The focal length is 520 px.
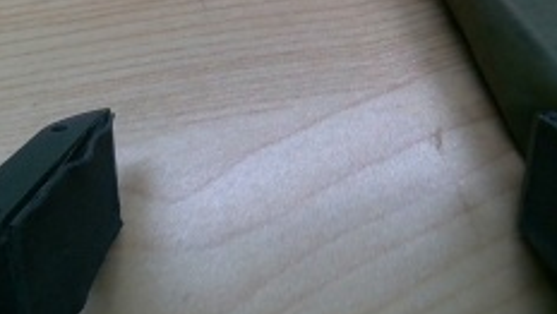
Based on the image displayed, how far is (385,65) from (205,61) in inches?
1.68

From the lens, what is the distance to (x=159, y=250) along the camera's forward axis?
10.6 centimetres

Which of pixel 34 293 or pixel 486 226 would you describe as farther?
pixel 486 226

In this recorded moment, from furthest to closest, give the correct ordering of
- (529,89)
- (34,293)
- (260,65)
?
(260,65) > (529,89) > (34,293)

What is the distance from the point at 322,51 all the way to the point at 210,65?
27mm

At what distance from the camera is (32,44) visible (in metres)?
0.120

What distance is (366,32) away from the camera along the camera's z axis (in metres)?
0.126

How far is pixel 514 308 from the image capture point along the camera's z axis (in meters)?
0.106

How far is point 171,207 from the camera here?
0.357 feet

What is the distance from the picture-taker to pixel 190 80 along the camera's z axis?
11.9 cm

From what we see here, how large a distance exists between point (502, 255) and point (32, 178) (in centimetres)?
9.0

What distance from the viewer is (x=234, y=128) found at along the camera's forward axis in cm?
11.5

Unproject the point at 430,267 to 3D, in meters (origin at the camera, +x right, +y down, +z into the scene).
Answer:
(0.031, 0.022, 0.108)

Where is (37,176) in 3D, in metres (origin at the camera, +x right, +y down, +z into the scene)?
(-0.032, 0.002, 0.070)

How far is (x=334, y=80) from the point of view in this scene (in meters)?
0.121

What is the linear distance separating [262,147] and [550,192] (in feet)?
0.184

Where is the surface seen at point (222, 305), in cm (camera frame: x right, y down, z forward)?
(-1.1, 2.8, 10.3)

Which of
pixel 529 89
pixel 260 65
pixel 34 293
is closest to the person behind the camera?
pixel 34 293

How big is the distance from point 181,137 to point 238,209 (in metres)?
0.020

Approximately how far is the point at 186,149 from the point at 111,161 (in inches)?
1.06

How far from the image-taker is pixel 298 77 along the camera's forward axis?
0.120 m

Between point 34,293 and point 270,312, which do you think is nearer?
point 34,293

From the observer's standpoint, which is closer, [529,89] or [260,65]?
[529,89]
